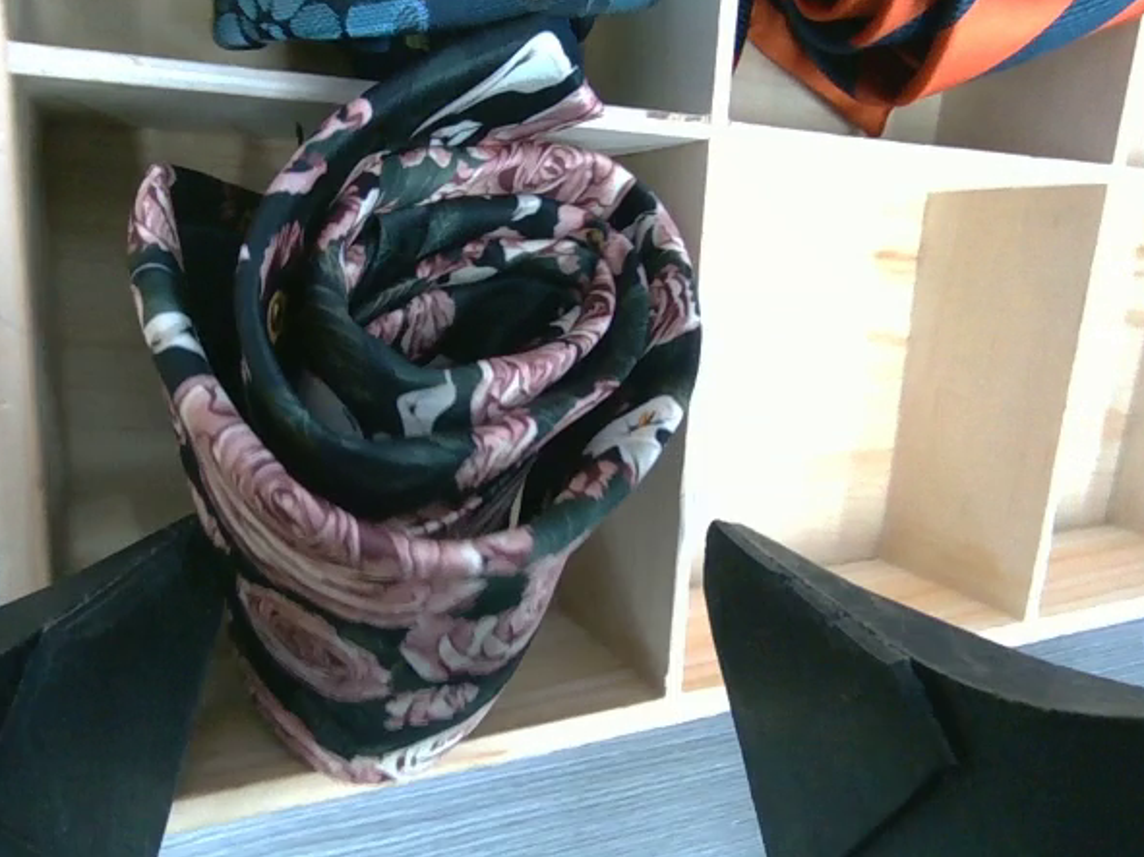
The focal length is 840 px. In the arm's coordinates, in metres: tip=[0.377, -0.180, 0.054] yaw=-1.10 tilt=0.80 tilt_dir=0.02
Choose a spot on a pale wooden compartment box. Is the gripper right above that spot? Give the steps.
Pale wooden compartment box: pixel (992, 420)
Spot straight below the gripper: (391, 488)
Error right in the image ~ 0.153 m
Error up in the image ~ 0.009 m
Image right, in the arm's axes = (cos(yaw), sin(yaw)) = (cos(-1.10), sin(-1.10)) = (0.454, -0.891)
Image up, in the arm's axes = (-sin(yaw), cos(yaw)) = (0.891, 0.454)
Move = error right * image right + error up * image up = 0.153 * (0.454, -0.891) + 0.009 * (0.891, 0.454) = (0.077, -0.132) m
Target = tip + move = (0.377, -0.180) + (0.077, -0.132) = (0.454, -0.312) m
Length of the move = sqrt(0.077**2 + (-0.132)**2) = 0.153 m
Lined up (within 0.02 m)? 0.153 >= 0.02, so no
